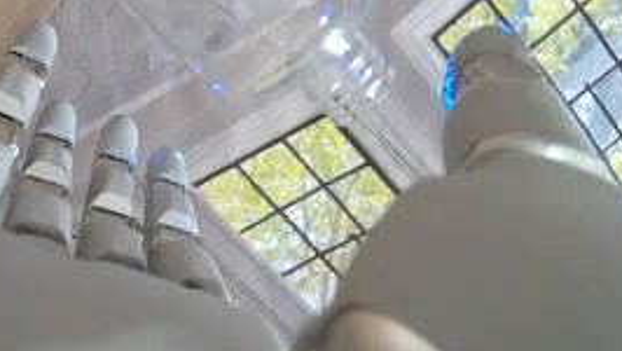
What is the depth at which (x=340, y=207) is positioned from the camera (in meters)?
0.608

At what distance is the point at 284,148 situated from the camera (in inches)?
22.52

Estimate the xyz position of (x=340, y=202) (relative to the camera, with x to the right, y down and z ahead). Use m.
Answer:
(0.026, 0.026, 0.606)

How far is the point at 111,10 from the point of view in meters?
0.500

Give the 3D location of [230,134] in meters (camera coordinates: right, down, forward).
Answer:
(-0.090, -0.041, 0.559)

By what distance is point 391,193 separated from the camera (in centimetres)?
61.0

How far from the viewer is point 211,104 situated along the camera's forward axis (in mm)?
545

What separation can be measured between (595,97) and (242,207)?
0.364 meters

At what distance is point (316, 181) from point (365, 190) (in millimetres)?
54

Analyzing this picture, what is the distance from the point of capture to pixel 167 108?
0.541m

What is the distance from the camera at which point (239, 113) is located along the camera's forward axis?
0.552 m

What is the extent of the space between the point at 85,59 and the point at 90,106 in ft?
0.157

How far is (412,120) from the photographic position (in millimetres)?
581

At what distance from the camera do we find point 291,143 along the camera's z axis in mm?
571

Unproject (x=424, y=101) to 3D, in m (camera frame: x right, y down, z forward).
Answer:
(0.107, -0.071, 0.575)
